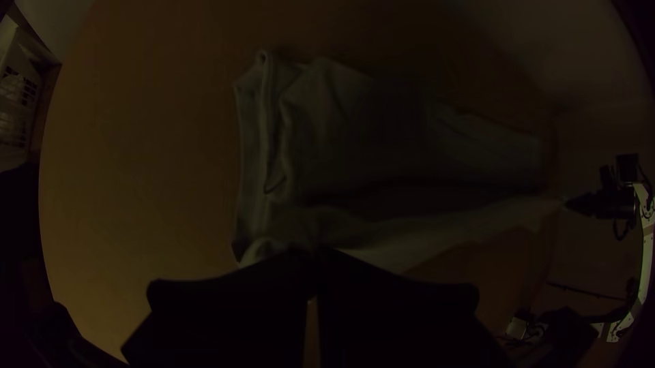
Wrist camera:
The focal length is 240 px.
Input: Guess how far the surface at 194,127 is from the lens. Use centimetres. No need to be exact.
Output: ~20 cm.
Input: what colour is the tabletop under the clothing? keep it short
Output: Brownish orange
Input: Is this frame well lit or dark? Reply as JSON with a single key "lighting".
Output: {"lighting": "dark"}
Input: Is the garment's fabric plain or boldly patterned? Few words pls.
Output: Looks plain, no bold pattern
Input: So how far away from us is the surface at 185,193 in this picture in centimetres? No need to be exact.
Output: ~20 cm.
Input: Measure the surface at 321,150 to the spot at 327,130, straight line. Use centimetres. No need to be exact.
Output: ~2 cm.
